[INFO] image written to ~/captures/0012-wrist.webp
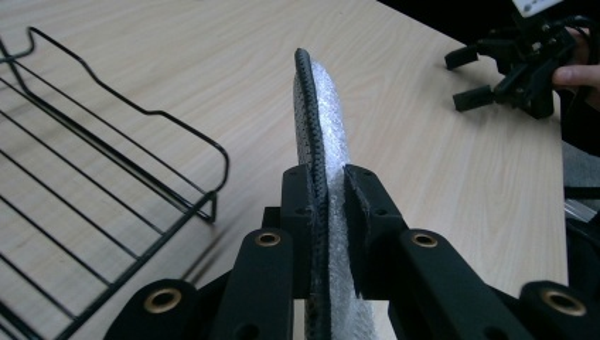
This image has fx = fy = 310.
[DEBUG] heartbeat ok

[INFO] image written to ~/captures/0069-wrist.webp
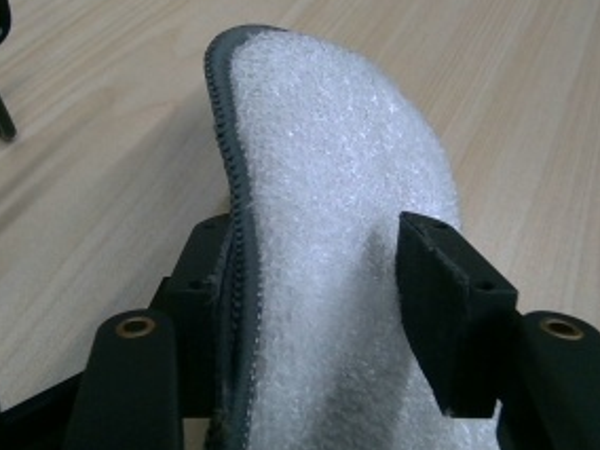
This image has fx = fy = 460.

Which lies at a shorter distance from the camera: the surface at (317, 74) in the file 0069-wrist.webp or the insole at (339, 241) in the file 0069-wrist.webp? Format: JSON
{"result": "insole at (339, 241) in the file 0069-wrist.webp"}
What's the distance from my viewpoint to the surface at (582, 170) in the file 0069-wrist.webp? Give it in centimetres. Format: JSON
{"result_cm": 19.0}
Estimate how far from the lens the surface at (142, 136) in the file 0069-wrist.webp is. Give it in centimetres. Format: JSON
{"result_cm": 15.4}
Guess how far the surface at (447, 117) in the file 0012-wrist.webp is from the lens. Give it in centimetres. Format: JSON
{"result_cm": 37.1}
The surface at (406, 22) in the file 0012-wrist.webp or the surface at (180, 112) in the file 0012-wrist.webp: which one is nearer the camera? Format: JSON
{"result": "surface at (180, 112) in the file 0012-wrist.webp"}
